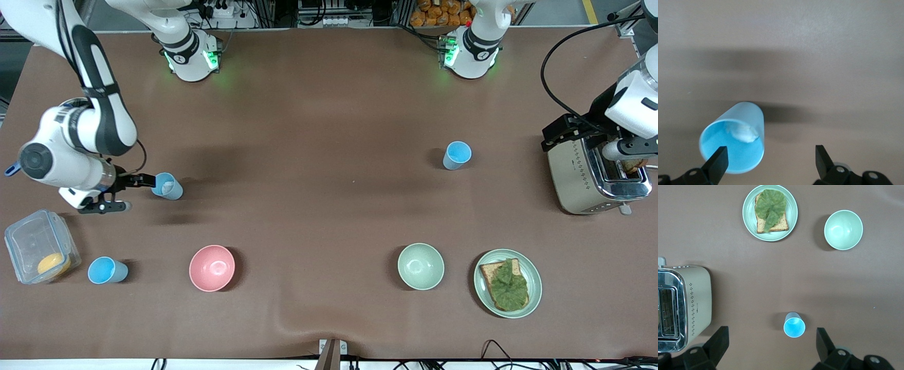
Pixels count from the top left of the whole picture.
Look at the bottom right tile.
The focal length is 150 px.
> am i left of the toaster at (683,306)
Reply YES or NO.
NO
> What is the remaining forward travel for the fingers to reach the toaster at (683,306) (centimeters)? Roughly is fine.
25
